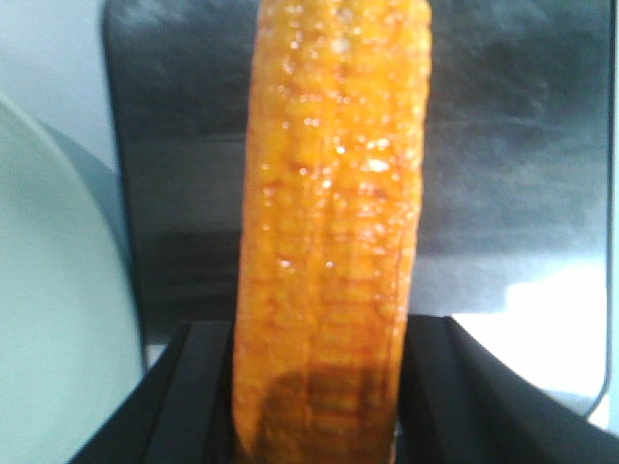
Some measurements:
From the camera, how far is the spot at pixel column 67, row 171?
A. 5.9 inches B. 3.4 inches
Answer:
A. 5.9 inches
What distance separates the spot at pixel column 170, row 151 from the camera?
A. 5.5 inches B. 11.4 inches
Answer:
A. 5.5 inches
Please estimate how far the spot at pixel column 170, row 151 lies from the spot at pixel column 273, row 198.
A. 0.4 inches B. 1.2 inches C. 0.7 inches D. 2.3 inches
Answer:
D. 2.3 inches
